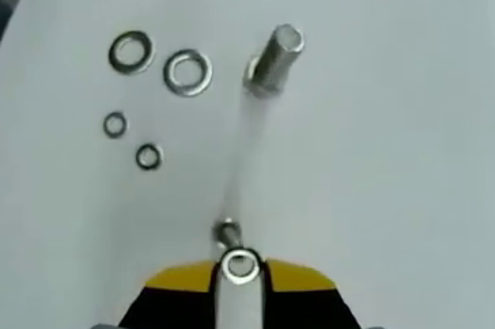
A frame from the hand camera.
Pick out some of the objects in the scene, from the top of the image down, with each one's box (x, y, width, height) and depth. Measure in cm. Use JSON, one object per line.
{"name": "small metal bolt", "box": [245, 24, 60, 74], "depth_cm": 18.1}
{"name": "small metal bolt", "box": [212, 218, 30, 32], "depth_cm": 18.6}

